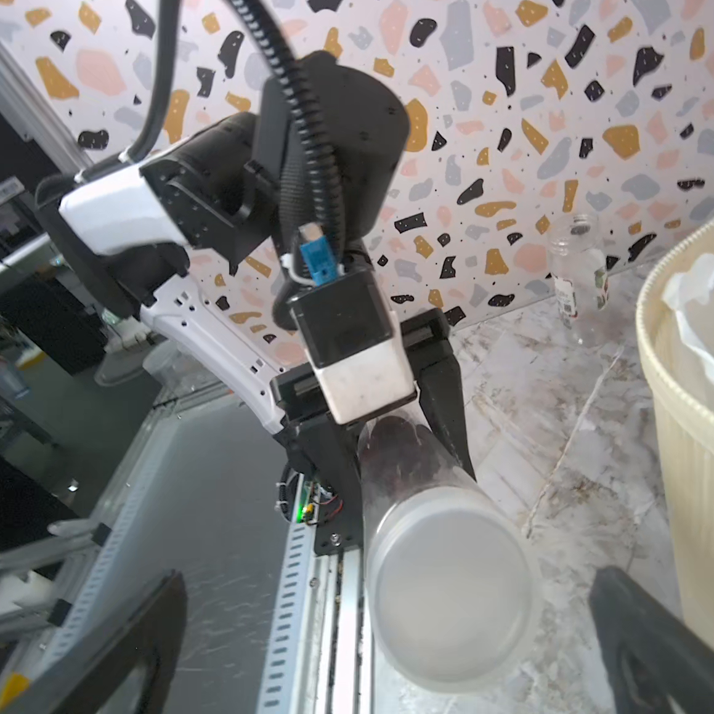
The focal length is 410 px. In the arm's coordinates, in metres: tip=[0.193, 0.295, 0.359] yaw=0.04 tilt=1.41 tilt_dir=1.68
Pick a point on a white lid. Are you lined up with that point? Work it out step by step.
White lid: at (454, 593)
Going straight down, the gripper lands at: (449, 670)
Error right in the picture ≈ 0.007 m
Error up in the picture ≈ 0.014 m
Picture right, in the arm's axes = (cos(yaw), sin(yaw)) = (cos(0.04), sin(0.04)) = (0.999, 0.040)
Picture up, in the arm's axes = (-sin(yaw), cos(yaw)) = (-0.040, 0.999)
Move = error right * picture right + error up * picture up = 0.007 * (0.999, 0.040) + 0.014 * (-0.040, 0.999) = (0.006, 0.014) m
New position = tip + move = (0.193, 0.295) + (0.006, 0.014) = (0.199, 0.309) m
Length of the move = sqrt(0.006^2 + 0.014^2) = 0.015 m
Lined up (within 0.02 m)? 0.015 < 0.02, so yes
